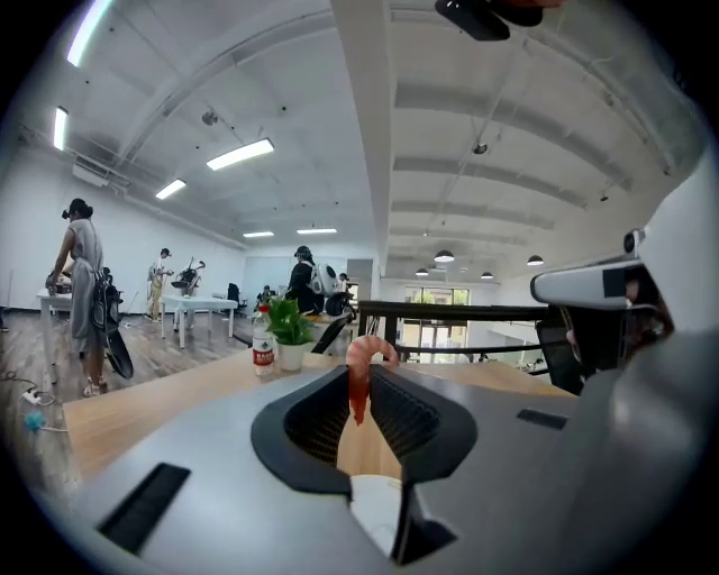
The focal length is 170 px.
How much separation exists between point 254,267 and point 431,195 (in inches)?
248.93

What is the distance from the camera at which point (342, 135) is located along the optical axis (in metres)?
2.280

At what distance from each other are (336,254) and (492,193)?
5.049 meters

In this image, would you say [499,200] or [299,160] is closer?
[299,160]

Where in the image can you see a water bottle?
[262,344]

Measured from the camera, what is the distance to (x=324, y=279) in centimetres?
198.8

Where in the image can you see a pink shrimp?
(357, 380)

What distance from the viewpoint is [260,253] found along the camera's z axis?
232.36 inches

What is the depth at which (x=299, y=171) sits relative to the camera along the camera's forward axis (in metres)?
3.197

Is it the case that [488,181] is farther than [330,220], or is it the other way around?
[330,220]

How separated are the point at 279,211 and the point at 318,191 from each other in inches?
73.12

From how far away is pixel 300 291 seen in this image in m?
1.939

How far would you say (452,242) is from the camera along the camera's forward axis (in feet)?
20.652

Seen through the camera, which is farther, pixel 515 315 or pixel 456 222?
pixel 456 222

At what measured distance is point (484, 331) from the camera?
18.036 ft

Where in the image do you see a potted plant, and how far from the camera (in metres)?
[291, 329], 0.519 metres

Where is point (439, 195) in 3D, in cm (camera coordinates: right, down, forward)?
(210.4, -229.9, 386.7)

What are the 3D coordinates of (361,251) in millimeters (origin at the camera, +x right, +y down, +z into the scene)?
(93, -1185, 5910)

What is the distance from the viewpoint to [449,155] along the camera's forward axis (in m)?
2.562

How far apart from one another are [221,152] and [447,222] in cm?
632.7
